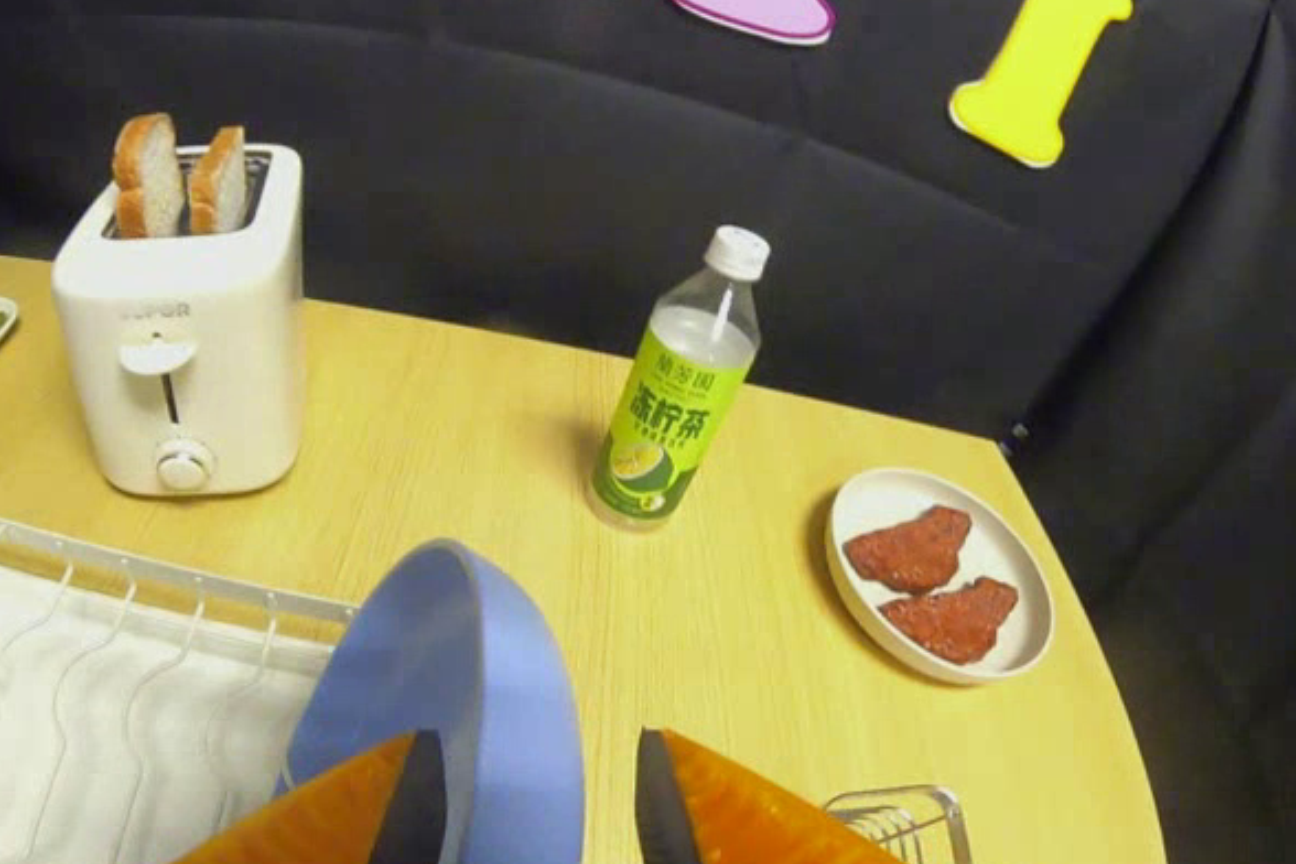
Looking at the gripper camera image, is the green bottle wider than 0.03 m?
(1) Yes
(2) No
1
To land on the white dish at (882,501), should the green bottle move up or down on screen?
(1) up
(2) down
2
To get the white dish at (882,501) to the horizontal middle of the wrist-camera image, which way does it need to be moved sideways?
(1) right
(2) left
2
